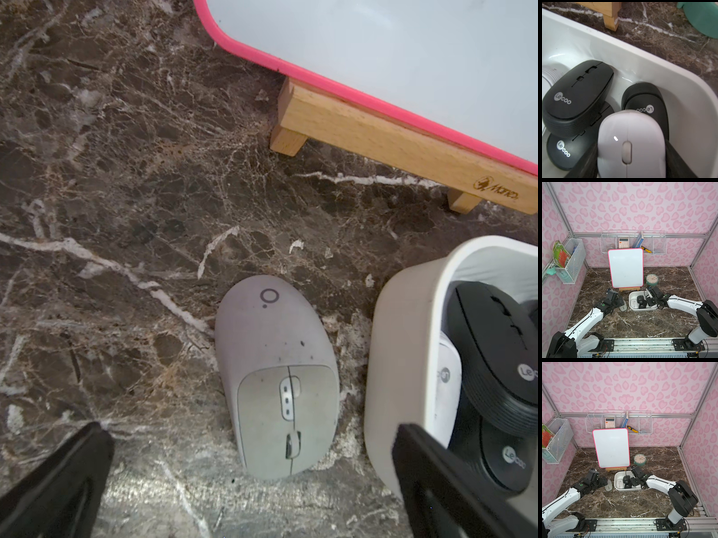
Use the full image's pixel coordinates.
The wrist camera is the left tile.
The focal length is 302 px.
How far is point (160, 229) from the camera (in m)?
0.18
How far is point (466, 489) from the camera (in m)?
0.07
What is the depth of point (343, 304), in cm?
21.1
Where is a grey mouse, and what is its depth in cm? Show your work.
Location: (279, 372)
Edges: (223, 388), (336, 361)
Span in pixels = sqrt((336 - 223)^2 + (388 - 361)^2) = 116 px
Actual span: about 6.2 cm
Depth = focal length * actual span / span in pixels = 302 * 6.2 / 116 = 16.1 cm
